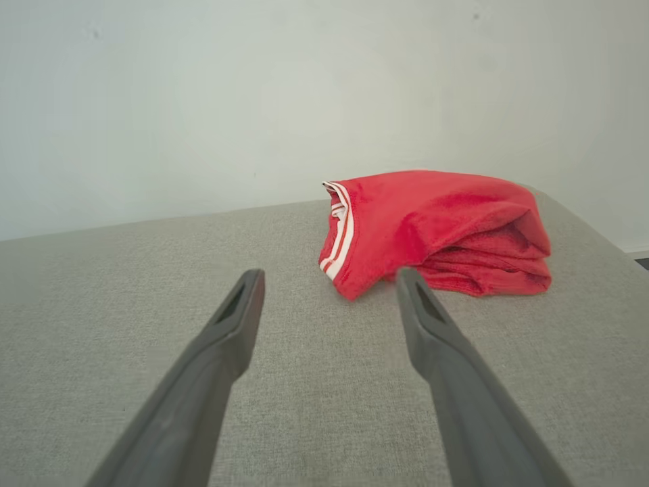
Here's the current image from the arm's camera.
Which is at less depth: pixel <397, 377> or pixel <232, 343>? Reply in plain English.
Pixel <232, 343> is nearer.
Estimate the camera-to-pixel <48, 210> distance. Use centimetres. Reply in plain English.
Looks like 63.9 cm.
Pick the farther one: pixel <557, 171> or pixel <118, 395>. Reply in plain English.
Looks like pixel <557, 171>.
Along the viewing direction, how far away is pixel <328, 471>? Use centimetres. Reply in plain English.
Close to 18.4 cm.
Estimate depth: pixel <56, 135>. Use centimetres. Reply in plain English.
Depth: 56.2 cm.
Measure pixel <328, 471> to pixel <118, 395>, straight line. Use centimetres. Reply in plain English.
Best guess: 15.5 cm.
